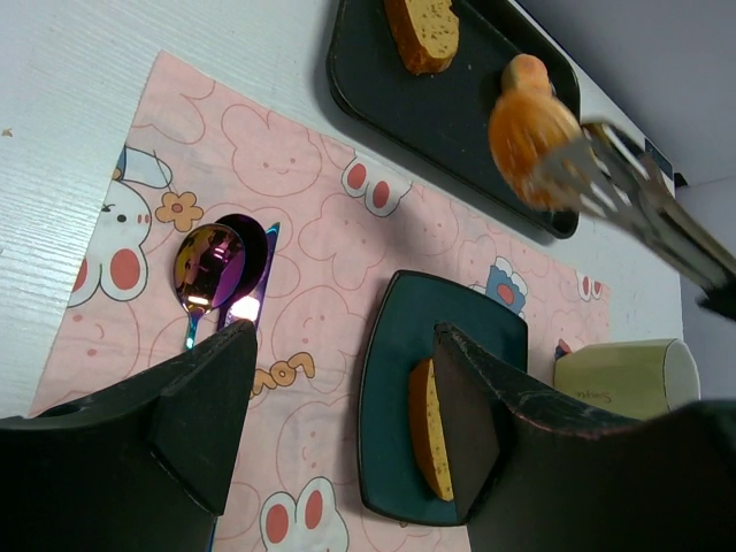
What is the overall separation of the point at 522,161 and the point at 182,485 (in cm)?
23.9

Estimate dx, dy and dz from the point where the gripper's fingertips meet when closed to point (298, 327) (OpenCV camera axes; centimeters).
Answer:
(-3.6, 1.5, 15.6)

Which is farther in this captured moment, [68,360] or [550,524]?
[68,360]

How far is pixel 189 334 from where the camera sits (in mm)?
264

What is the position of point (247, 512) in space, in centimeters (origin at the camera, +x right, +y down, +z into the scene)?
(-6.7, 13.9, 26.9)

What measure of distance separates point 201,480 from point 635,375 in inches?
16.37

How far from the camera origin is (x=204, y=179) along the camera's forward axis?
0.931ft

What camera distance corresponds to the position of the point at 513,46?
1.717 ft

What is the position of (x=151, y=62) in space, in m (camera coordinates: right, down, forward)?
(-0.128, -0.134, 0.275)

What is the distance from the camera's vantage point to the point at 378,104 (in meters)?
0.382

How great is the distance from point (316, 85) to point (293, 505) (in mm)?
300

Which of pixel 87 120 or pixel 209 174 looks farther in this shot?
pixel 209 174

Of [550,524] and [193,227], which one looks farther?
[193,227]

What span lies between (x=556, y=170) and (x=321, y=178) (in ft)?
0.534

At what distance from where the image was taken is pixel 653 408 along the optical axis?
1.269 feet

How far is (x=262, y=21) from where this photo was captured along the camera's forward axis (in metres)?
0.328

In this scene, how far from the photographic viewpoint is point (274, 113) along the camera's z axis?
0.321 meters

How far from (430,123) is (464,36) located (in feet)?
0.428

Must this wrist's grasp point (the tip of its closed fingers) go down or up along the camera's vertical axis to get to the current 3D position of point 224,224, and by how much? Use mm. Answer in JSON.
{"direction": "up", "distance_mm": 49}

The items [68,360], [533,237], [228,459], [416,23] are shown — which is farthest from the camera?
[533,237]

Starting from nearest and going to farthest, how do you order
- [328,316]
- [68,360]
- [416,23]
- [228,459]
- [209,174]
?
[228,459]
[68,360]
[209,174]
[328,316]
[416,23]

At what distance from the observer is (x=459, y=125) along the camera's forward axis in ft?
1.453

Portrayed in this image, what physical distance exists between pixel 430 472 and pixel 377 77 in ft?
1.052

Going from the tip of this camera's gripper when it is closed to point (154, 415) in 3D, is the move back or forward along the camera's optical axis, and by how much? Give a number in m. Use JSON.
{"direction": "back", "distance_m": 0.072}

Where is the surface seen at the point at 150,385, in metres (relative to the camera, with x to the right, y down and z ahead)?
(-0.041, 0.021, 0.089)

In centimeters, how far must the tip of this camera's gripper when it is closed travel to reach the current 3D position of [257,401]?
15.7

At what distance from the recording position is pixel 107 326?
24.1 centimetres
